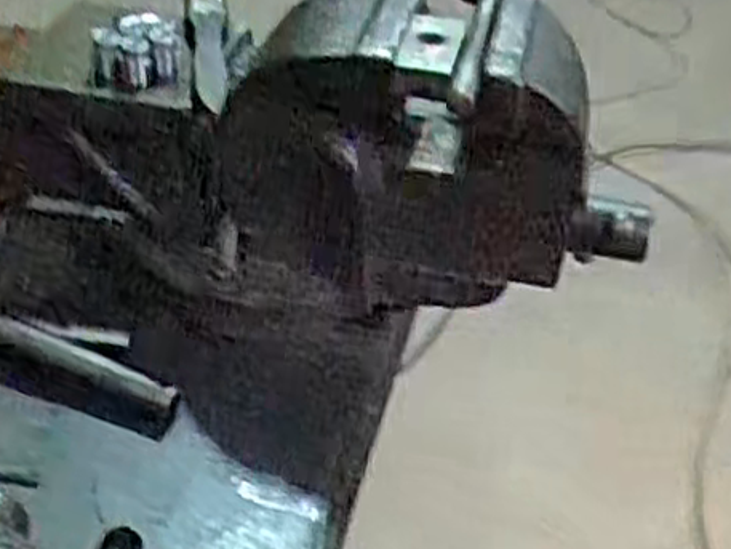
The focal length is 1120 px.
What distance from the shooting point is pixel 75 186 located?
570mm

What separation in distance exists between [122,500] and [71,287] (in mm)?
160

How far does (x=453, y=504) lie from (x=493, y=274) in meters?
0.73

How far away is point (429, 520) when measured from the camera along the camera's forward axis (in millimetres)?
1237

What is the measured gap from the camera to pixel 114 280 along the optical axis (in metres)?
0.58

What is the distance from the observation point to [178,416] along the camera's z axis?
1.688ft

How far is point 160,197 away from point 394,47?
143 mm

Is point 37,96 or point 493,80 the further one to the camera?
point 37,96

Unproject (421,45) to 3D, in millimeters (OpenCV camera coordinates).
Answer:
(25, -102, 497)

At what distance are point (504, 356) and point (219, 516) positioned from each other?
1.05 meters

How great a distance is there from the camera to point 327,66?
1.612ft

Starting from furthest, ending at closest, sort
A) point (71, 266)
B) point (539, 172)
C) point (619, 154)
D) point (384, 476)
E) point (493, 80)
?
point (619, 154), point (384, 476), point (71, 266), point (539, 172), point (493, 80)

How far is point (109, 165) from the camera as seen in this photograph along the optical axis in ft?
1.80

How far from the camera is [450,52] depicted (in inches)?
19.50

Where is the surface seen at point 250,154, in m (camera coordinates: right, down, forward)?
(-0.055, -0.058, 0.535)

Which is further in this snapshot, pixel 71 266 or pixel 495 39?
pixel 71 266

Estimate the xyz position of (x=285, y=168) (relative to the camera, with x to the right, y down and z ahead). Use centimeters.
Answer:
(-3.8, -5.0, 53.3)

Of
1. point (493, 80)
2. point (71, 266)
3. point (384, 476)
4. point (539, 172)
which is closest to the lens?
point (493, 80)

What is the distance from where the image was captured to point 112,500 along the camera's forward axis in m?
0.48

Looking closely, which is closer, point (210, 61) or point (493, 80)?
point (493, 80)

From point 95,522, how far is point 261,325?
0.465 ft

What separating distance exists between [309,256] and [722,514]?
91.9 centimetres

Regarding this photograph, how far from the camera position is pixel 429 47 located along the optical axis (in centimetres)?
49.5
